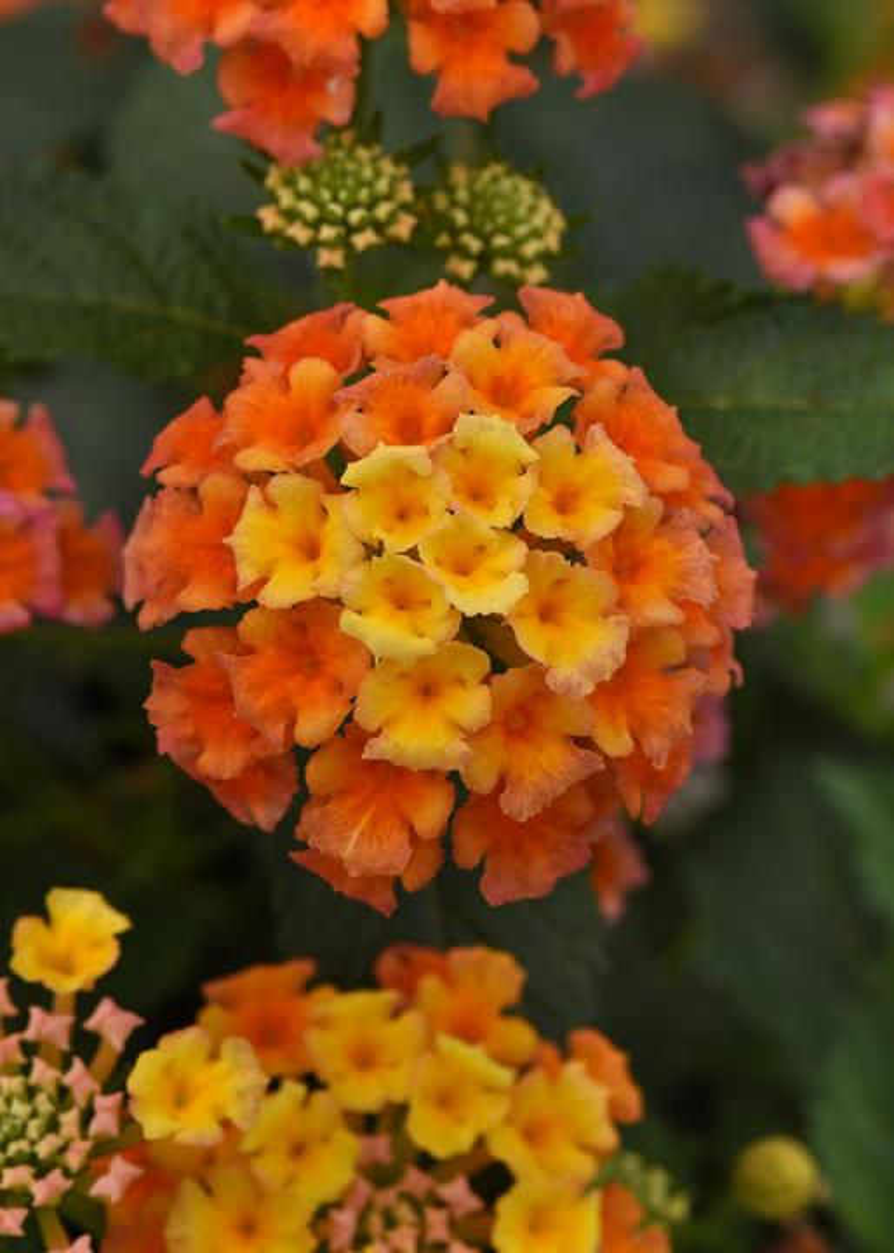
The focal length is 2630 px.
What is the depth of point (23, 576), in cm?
16.8
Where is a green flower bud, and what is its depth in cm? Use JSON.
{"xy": [341, 201], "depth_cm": 16.0}
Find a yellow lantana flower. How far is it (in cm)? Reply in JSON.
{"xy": [569, 623], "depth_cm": 14.2}
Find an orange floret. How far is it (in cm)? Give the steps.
Position in the image: (463, 996)
Edge pixels: (385, 951), (536, 1039)
Apparent size = sqrt((536 - 385)^2 + (1039 - 951)^2) = 175 px
Real size: about 1.1 cm
Depth = focal length * real size / apparent size = 2630 * 1.1 / 175 = 16.5 cm
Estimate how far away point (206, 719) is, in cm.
14.6
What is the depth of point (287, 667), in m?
0.143
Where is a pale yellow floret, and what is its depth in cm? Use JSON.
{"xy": [425, 707], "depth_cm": 14.0}
